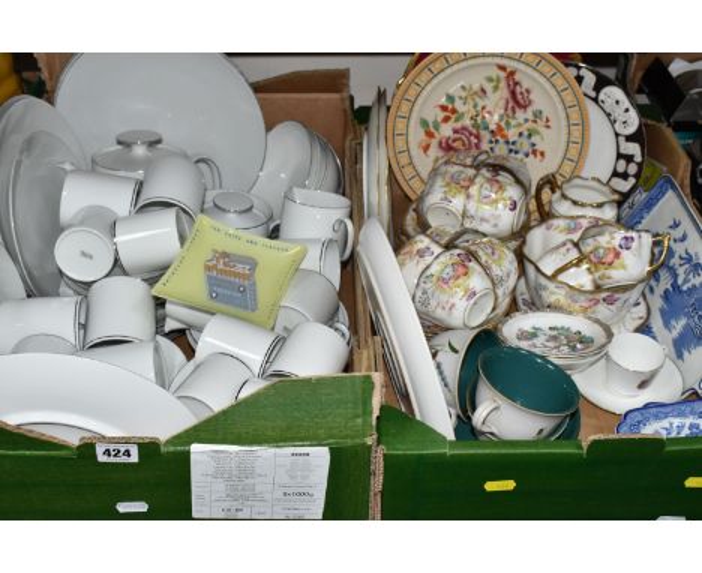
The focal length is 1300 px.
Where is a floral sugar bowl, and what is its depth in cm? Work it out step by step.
Pixel: (569, 293)
Endpoints: (524, 243), (633, 305)
Apparent size = √((633 − 524)² + (305 − 243)²) = 125 px
Physical size ≈ 14.7 cm
Depth = focal length × physical size ÷ apparent size = 1300 × 14.7 ÷ 125 = 152.9 cm
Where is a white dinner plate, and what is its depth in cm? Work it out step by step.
Pixel: (401, 329)
Endpoints: (363, 225), (449, 438)
Apparent size = √((449 − 363)² + (438 − 225)²) = 230 px
Physical size ≈ 24.3 cm
Depth = focal length × physical size ÷ apparent size = 1300 × 24.3 ÷ 230 = 137.3 cm
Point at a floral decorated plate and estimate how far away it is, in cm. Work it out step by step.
Pixel: (486, 114)
Endpoints: (389, 119), (587, 111)
Apparent size = √((587 − 389)² + (119 − 111)²) = 198 px
Physical size ≈ 26.1 cm
Depth = focal length × physical size ÷ apparent size = 1300 × 26.1 ÷ 198 = 171.4 cm
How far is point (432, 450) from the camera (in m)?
1.287
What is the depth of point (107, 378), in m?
1.292
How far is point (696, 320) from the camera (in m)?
1.524
